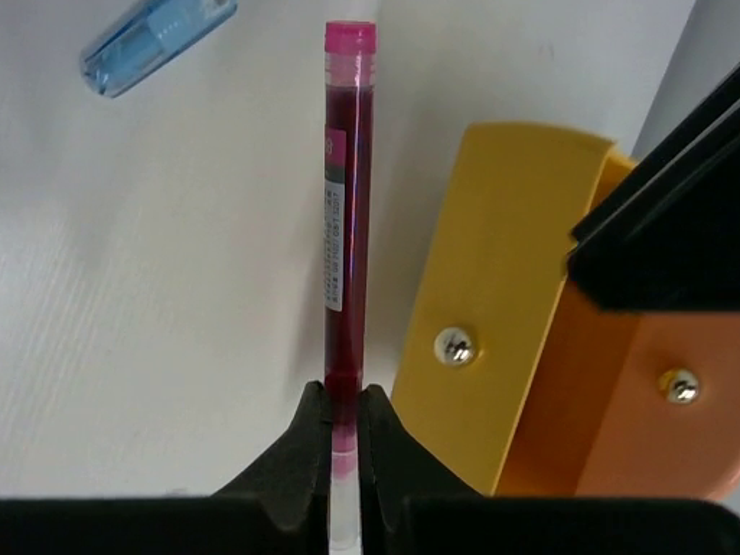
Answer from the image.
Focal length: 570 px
Roughly how far is the surface at (479, 232) from the blue capsule at (160, 26) in the actual scene, in centimeters? Tell me briefly. -> 18.1 cm or so.
From this vantage point, how far off is the surface at (635, 303), in centimeters? Tell me briefly. -> It's 10.3 cm away.
Give me the depth of the red pen at (344, 218). (in centimeters) Tell me briefly. -> Its depth is about 11.9 cm.
Identify whichever of the surface at (178, 45) and the surface at (665, 88) lies farther from the camera. Tell me briefly. -> It would be the surface at (665, 88).
how far away is the red pen at (344, 218) from the orange-yellow drawer at (505, 320)
(in centimeters) Tell me briefly. -> Just about 17.7 cm.
How distant is the surface at (665, 88) from the surface at (457, 314), in centimeters? Tell me briefly. -> roughly 56.1 cm
Along the viewing direction, how far away is the blue capsule at (160, 26), in centimeters? Tell me briefly. -> 26.8 cm from the camera.
